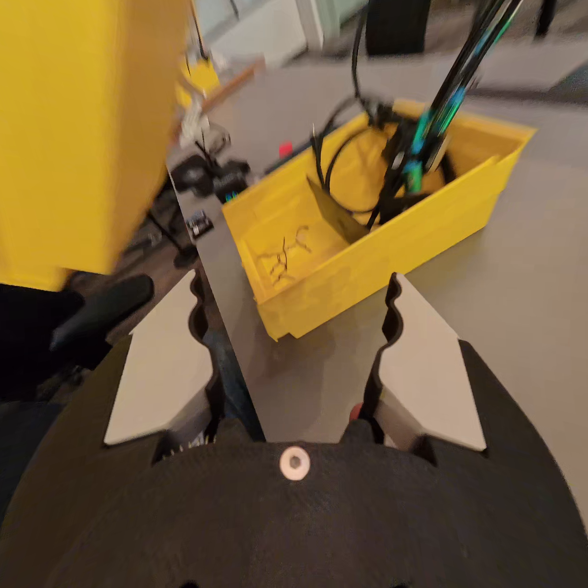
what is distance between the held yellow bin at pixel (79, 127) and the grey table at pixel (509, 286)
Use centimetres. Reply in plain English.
It comes to 34.9 cm.
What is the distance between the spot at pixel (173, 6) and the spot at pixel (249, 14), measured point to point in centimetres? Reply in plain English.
Close to 529.6 cm.
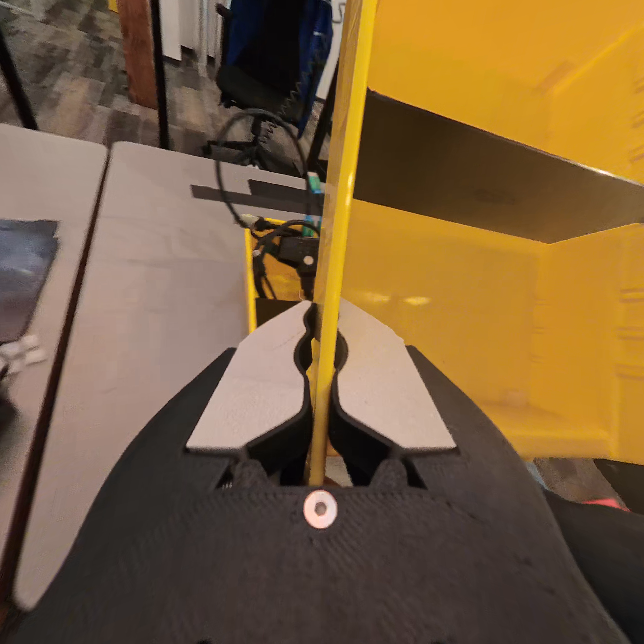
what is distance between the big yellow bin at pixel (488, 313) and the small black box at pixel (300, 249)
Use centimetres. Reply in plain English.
It comes to 29.5 cm.
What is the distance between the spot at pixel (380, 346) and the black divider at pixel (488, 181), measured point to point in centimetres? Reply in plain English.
Close to 12.3 cm.
